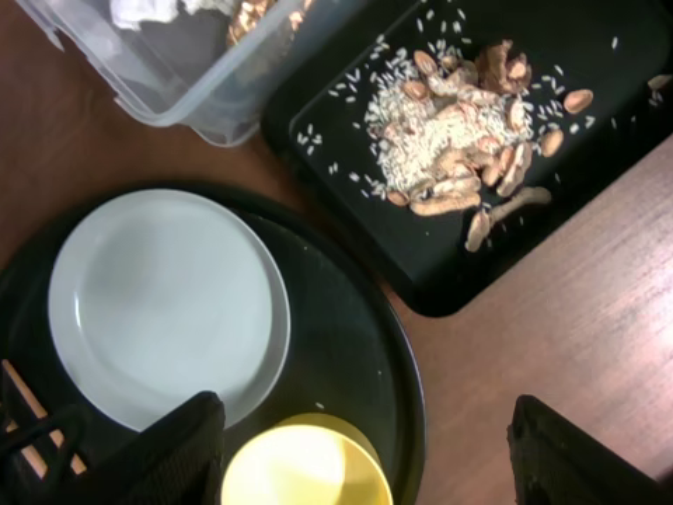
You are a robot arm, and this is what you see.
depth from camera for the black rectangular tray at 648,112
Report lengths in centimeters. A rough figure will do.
29 centimeters

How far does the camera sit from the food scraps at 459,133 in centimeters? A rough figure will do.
31 centimeters

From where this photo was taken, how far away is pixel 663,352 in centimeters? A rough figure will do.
31 centimeters

